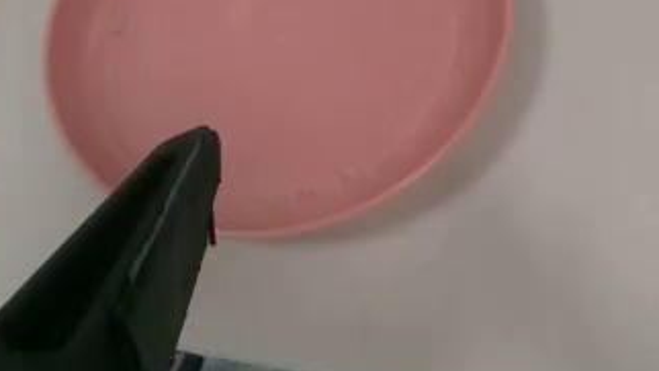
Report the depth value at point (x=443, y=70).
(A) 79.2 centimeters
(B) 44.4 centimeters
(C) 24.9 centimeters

(C) 24.9 centimeters

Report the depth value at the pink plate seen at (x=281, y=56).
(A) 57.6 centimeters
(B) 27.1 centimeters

(B) 27.1 centimeters

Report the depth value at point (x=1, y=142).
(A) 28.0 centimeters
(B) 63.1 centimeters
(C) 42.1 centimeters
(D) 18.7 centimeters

(A) 28.0 centimeters

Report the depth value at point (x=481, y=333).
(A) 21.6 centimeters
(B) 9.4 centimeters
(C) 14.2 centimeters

(A) 21.6 centimeters

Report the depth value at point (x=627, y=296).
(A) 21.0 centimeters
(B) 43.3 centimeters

(A) 21.0 centimeters

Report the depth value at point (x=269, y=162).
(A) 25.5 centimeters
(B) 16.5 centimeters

(A) 25.5 centimeters

